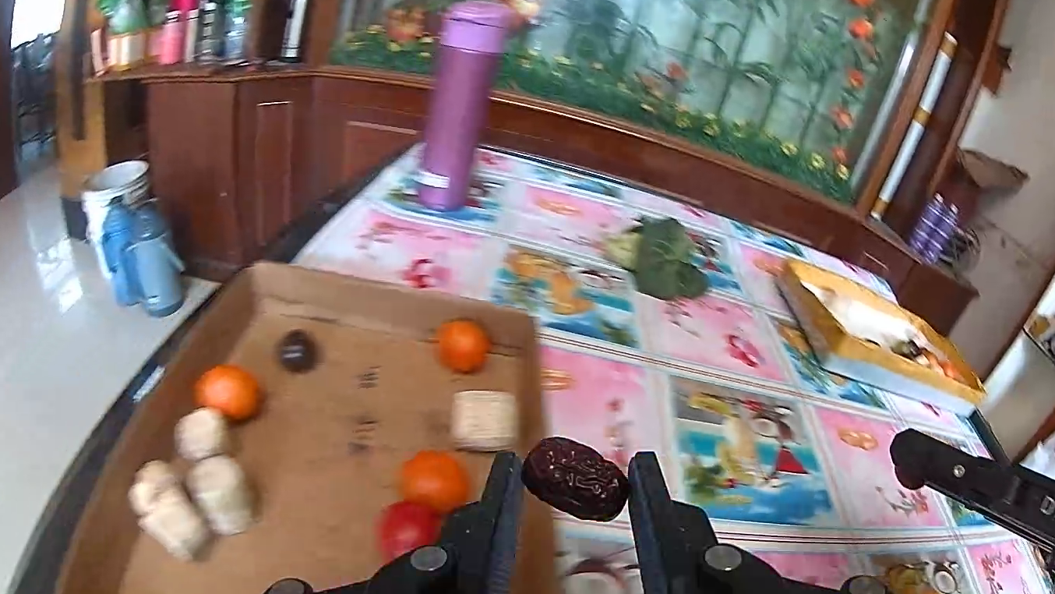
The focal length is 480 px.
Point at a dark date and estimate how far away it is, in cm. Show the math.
Position in the image: (567, 475)
Edges: (561, 510), (591, 448)
Size in the image = sqrt((591 - 561)**2 + (510 - 448)**2) = 69 px
Actual size ~ 1.7 cm
Distance from the camera = focal length * actual size / size in the image = 480 * 1.7 / 69 = 11.8 cm
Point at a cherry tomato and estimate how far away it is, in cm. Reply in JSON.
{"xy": [407, 524], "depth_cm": 18.0}
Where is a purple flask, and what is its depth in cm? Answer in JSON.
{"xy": [476, 28], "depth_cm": 36.9}
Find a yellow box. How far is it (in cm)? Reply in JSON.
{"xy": [840, 351], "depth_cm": 42.1}
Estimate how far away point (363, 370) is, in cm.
27.3
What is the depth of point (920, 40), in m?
1.025
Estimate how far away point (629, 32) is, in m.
1.146
